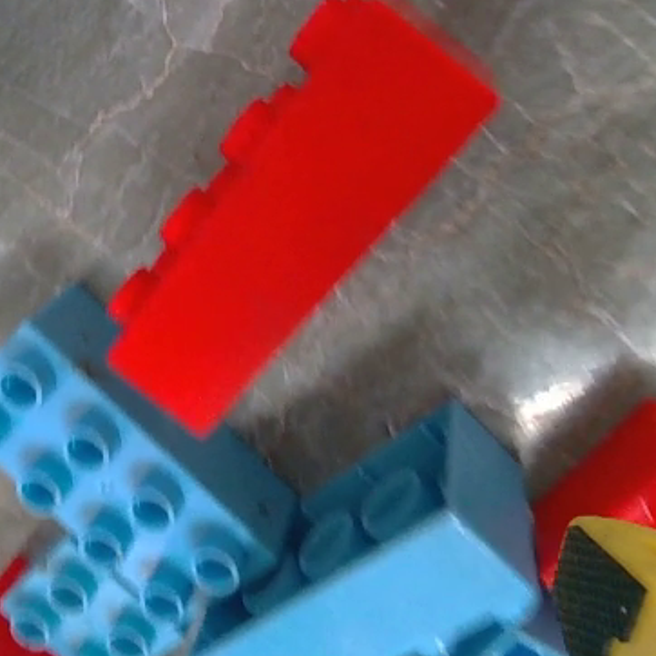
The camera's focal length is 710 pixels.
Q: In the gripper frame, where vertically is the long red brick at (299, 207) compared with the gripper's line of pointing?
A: 1.6 inches up
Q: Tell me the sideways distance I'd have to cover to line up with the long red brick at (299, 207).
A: 0.2 inches to the right
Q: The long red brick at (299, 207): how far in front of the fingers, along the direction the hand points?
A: ~0.6 inches
